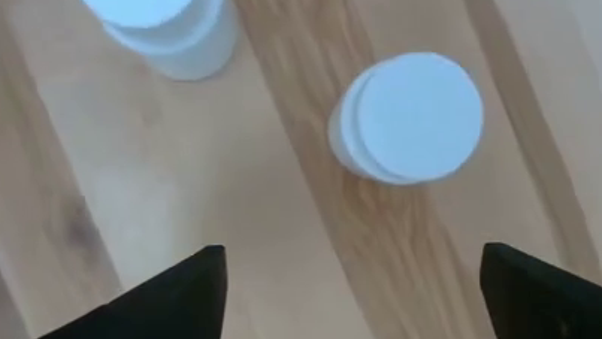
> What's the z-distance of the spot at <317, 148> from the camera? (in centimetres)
Somewhere near 20.3 centimetres.
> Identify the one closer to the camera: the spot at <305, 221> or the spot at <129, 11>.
The spot at <129, 11> is closer to the camera.
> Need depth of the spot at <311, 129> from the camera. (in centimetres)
20.2 centimetres from the camera.
